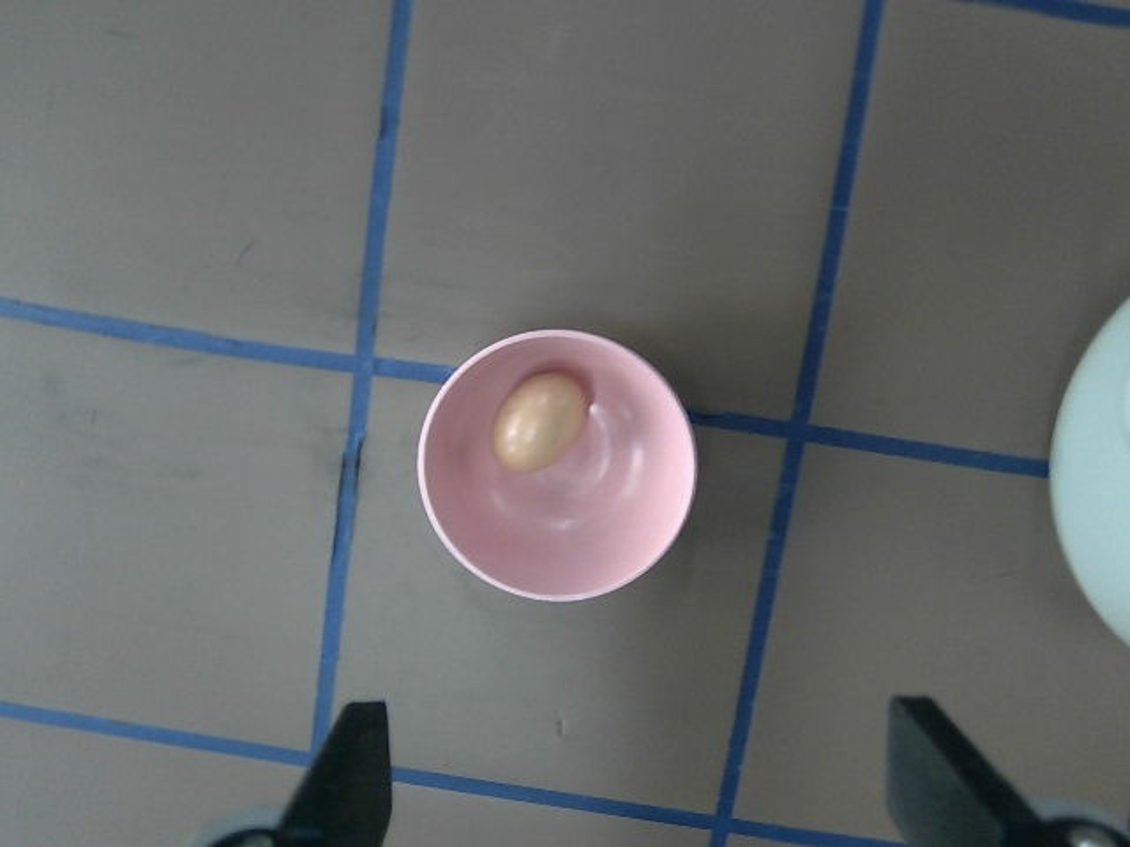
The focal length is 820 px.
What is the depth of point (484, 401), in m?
0.429
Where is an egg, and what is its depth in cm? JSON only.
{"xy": [542, 415], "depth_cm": 42.6}
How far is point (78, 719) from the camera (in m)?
0.479
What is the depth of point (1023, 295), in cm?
44.0
